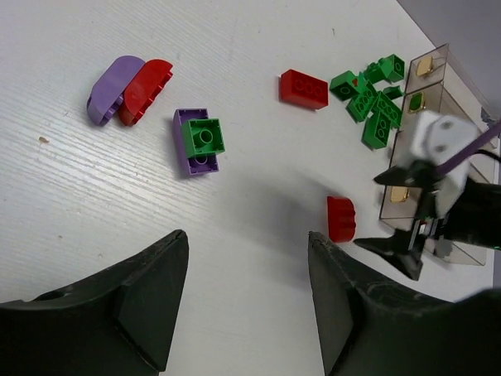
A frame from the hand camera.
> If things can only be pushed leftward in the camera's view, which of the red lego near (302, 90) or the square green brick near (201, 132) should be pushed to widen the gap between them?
the square green brick
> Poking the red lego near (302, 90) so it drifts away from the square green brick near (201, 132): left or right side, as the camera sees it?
left
